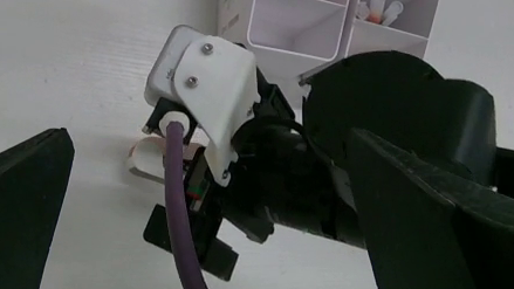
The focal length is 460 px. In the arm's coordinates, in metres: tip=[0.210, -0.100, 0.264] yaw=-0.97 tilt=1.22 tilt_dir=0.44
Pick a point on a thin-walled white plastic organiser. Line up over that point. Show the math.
Thin-walled white plastic organiser: pixel (290, 29)
Spot straight below the gripper: (97, 194)
Gap right in the image: about 0.177 m
Gap up in the image: about 0.167 m
Image right, in the arm's axes = (cos(yaw), sin(yaw)) = (cos(-0.97), sin(-0.97)) = (0.565, -0.825)
Image up, in the arm's axes = (-sin(yaw), cos(yaw)) = (0.825, 0.565)
Move = gap right * image right + gap up * image up = 0.177 * (0.565, -0.825) + 0.167 * (0.825, 0.565) = (0.238, -0.052) m
Goal = tip + move = (0.210, -0.100) + (0.238, -0.052) = (0.448, -0.152) m
Length of the move = sqrt(0.238^2 + (-0.052)^2) = 0.244 m
Already lined up (within 0.02 m)? 0.244 >= 0.02, so no
